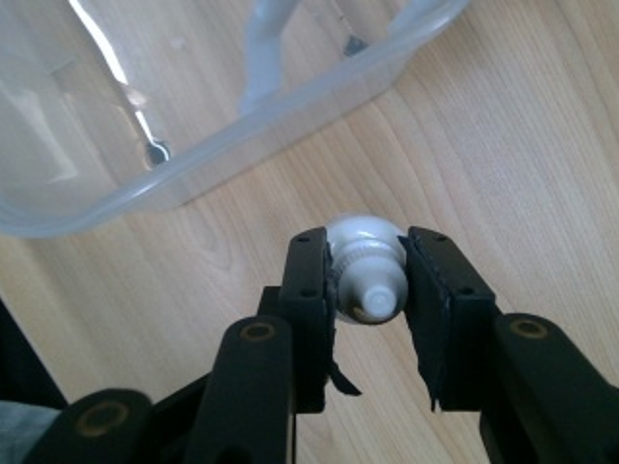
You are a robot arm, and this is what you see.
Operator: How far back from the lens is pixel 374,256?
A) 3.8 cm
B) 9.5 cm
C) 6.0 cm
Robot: B
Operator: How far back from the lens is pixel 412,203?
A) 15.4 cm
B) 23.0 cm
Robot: B
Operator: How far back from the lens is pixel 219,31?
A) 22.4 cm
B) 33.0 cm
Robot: A
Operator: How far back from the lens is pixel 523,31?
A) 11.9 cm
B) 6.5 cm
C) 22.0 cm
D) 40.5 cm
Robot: C
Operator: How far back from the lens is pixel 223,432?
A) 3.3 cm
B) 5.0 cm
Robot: B
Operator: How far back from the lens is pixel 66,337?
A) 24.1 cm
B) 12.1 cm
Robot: A
